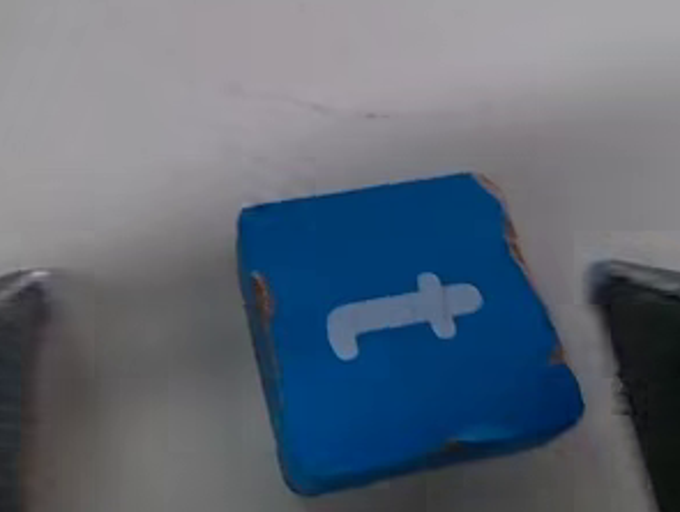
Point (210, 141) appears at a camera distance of 120 mm.
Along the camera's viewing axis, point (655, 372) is 89 mm out.
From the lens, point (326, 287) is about 98 mm away.
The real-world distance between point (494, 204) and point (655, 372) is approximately 28 mm.
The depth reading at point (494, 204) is 108 mm.
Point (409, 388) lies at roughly 94 mm from the camera.
